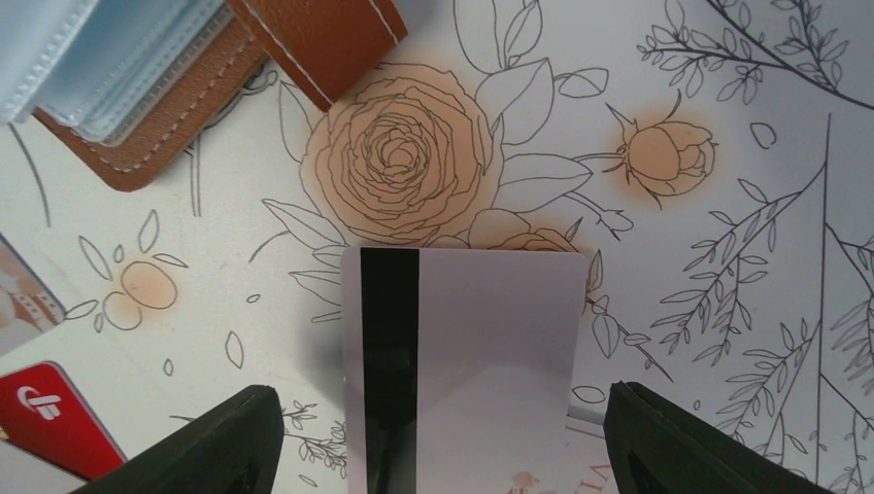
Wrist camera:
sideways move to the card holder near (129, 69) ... Left 0.058 meters
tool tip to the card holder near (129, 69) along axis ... 0.012 meters
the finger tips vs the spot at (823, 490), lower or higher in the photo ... Higher
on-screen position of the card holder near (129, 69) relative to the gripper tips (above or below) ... Above
